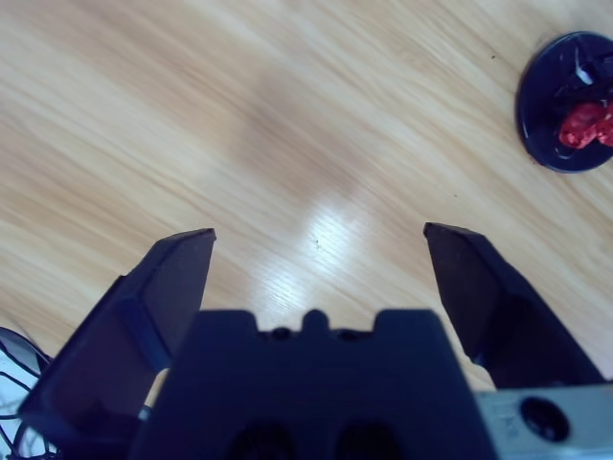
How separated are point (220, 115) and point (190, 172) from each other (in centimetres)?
5.2

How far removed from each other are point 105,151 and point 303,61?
0.17 m

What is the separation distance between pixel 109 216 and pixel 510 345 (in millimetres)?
279

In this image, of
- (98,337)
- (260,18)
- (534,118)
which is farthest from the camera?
(534,118)

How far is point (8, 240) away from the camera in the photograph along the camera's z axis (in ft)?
0.77

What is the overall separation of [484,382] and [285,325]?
0.663 feet

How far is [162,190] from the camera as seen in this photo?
0.23 metres

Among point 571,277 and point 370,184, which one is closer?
point 370,184

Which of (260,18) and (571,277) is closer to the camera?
(260,18)

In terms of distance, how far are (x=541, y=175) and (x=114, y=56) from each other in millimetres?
358

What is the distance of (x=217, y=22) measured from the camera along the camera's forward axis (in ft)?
0.68

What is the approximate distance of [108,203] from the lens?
0.23m

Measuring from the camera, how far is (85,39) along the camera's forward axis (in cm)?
20.4

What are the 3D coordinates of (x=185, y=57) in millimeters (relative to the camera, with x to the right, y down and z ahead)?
(-96, -139, 211)

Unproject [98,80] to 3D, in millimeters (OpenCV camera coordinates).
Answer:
(-164, -123, 211)

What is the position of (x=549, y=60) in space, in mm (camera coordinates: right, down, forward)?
(184, -144, 216)

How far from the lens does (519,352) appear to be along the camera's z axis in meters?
0.07

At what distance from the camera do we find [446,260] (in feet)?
0.33

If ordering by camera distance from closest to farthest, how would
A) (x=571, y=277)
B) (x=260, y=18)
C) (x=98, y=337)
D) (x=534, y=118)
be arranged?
(x=98, y=337)
(x=260, y=18)
(x=534, y=118)
(x=571, y=277)

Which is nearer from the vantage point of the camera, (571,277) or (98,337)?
(98,337)

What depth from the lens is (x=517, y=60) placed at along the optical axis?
0.22 m

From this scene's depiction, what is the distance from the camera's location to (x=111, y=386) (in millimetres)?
66

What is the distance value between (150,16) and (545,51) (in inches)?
11.84
